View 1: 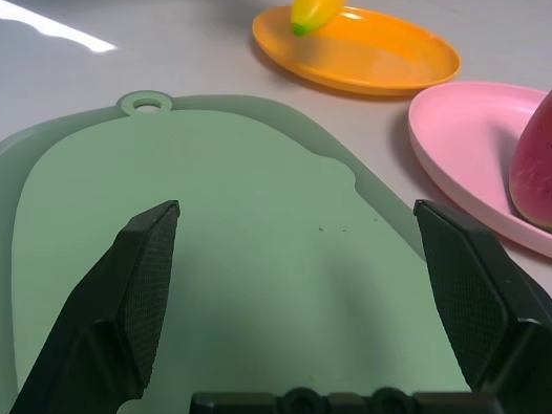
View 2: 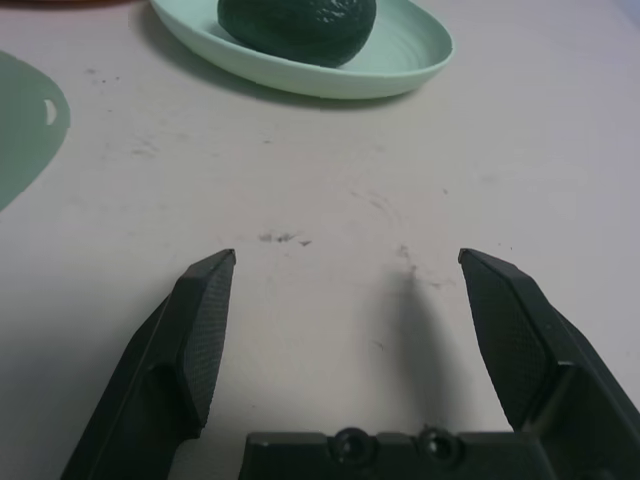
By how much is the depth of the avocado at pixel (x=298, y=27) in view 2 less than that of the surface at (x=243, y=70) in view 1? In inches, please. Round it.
6
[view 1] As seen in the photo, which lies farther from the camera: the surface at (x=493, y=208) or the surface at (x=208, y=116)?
surface at (x=208, y=116)
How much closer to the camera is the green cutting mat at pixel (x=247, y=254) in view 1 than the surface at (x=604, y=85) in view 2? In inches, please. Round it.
5
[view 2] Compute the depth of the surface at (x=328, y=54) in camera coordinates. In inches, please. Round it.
8
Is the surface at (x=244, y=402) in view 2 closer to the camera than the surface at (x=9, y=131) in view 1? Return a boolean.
true
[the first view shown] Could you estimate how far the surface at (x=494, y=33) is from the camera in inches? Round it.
20
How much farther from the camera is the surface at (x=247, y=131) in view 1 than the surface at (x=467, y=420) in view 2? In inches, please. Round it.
7
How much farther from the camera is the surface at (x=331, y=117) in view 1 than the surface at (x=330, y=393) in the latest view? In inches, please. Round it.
8
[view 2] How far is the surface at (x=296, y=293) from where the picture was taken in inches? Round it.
5
